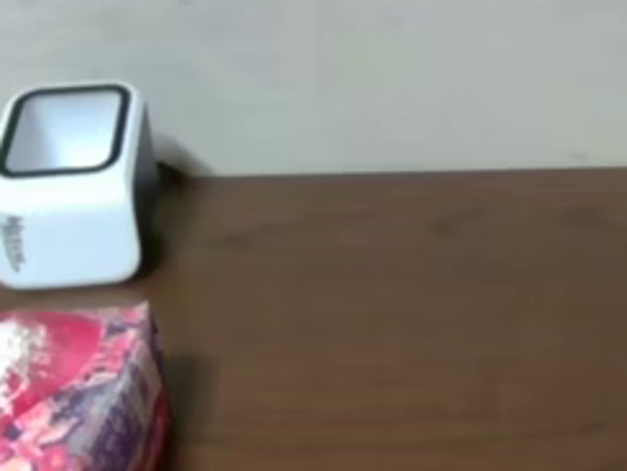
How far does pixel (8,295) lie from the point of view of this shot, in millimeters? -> Roughly 501mm.
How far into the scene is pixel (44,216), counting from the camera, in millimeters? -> Roughly 484mm.
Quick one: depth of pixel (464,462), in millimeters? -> Roughly 336mm.
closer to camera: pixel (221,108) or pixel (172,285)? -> Pixel (172,285).
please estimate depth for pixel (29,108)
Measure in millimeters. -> Roughly 538mm.
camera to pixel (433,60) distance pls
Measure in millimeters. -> Roughly 571mm.
